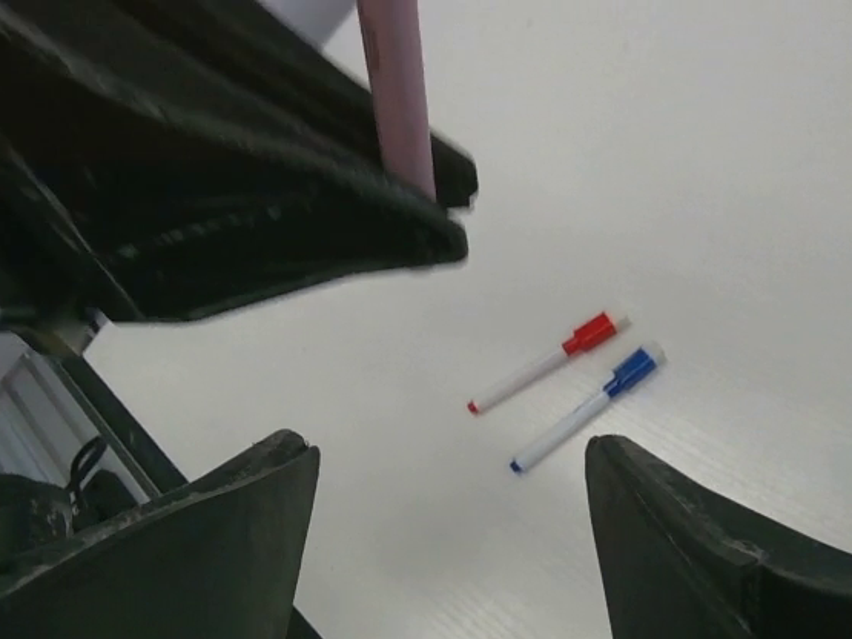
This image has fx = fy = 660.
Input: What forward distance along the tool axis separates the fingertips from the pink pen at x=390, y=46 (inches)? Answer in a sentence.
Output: For the fingertips to be even with the pink pen at x=390, y=46, the arm must advance 1.6 in.
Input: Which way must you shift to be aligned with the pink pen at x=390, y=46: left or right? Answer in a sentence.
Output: To reach the pink pen at x=390, y=46, the hand has to go left.
